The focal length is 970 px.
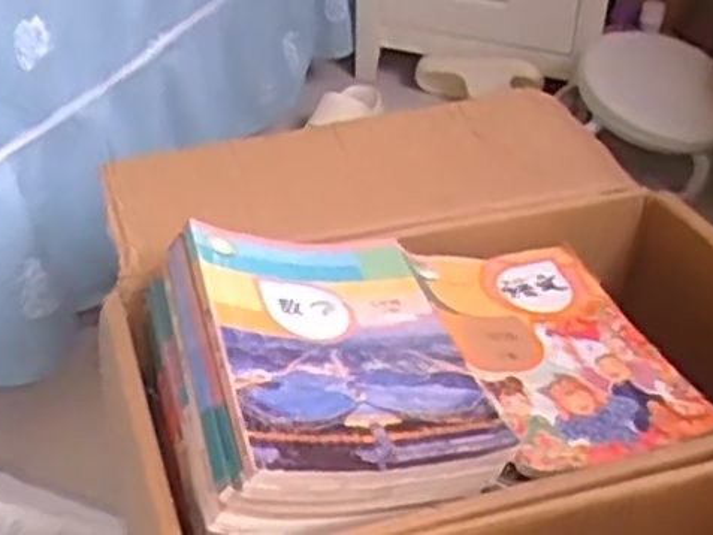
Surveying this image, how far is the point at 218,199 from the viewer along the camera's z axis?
2.934 feet

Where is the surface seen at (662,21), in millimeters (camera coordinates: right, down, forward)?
(550, -441, 1723)

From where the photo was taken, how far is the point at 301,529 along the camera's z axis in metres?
0.620

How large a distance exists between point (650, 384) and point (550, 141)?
29.8 centimetres

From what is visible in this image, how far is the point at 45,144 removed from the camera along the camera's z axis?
102.5cm

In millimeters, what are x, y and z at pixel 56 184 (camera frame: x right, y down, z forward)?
(-322, -89, 1047)

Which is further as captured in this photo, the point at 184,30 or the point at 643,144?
the point at 643,144

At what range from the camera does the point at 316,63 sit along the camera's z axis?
1708 mm

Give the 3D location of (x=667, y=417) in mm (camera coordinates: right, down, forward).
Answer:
(238, 115, 736)

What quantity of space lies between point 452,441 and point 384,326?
126 mm

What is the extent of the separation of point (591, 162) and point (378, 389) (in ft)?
1.255

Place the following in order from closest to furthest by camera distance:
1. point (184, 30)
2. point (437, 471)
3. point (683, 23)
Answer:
point (437, 471)
point (184, 30)
point (683, 23)

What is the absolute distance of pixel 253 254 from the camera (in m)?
0.779

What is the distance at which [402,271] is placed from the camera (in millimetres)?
820

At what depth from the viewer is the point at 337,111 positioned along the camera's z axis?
5.294 feet

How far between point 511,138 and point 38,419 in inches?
23.14

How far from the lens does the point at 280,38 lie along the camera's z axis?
148.3 cm

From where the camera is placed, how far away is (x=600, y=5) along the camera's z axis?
5.587ft

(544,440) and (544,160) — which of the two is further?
(544,160)

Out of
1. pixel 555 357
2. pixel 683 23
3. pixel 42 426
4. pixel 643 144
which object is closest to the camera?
pixel 555 357

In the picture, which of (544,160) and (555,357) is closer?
(555,357)

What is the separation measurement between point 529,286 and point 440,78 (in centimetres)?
94.1

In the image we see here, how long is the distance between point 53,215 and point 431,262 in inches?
17.16
